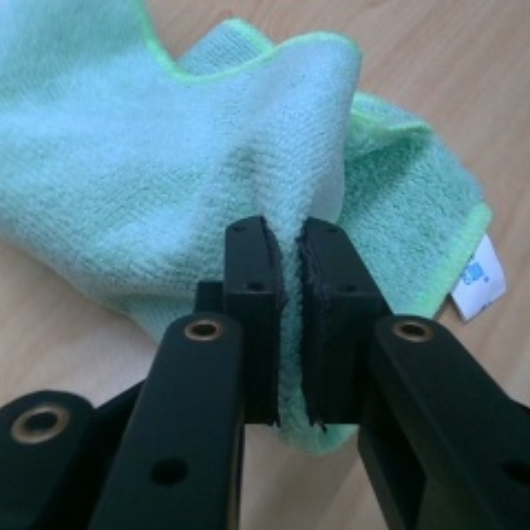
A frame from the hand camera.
**If the small white tag located at x=482, y=281 were nudged away from the picture's centre line, which way would it travel, left or right?
(1) left
(2) right**
2

**If a marble started at the small white tag located at x=482, y=281 and rolled straight toward the left edge of the photo, would it cross the photo's centre line?
(1) yes
(2) no**
1

**Looking at this photo's reflection in a mirror, which side of the picture is the green microfibre cloth located at x=113, y=149 on, right or left?
(1) right
(2) left**
1

